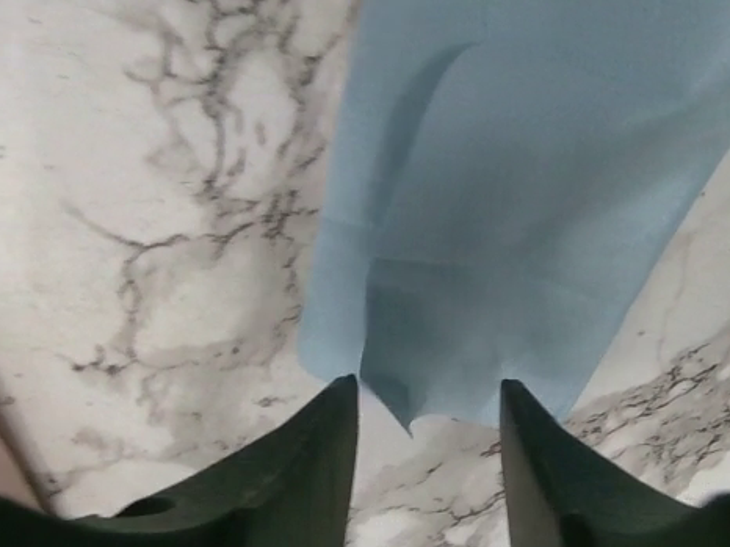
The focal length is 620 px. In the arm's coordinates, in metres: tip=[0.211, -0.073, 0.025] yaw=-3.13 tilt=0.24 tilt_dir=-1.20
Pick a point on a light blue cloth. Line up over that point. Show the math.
Light blue cloth: at (553, 86)
Spot straight below the gripper: (434, 360)
Error right in the picture ≈ 0.024 m
Error up in the picture ≈ 0.070 m
Picture right, in the arm's axes = (cos(yaw), sin(yaw)) = (cos(-3.13), sin(-3.13)) = (-1.000, -0.012)
Picture up, in the arm's axes = (-sin(yaw), cos(yaw)) = (0.012, -1.000)
Move = error right · picture right + error up · picture up = 0.024 · (-1.000, -0.012) + 0.070 · (0.012, -1.000) = (-0.023, -0.070) m
New position = tip + move = (0.211, -0.073) + (-0.023, -0.070) = (0.188, -0.143) m
Distance to move = √((-0.023)² + (-0.070)²) = 0.074 m
Lined up before moving (within 0.02 m)? 0.074 ≥ 0.02, so no
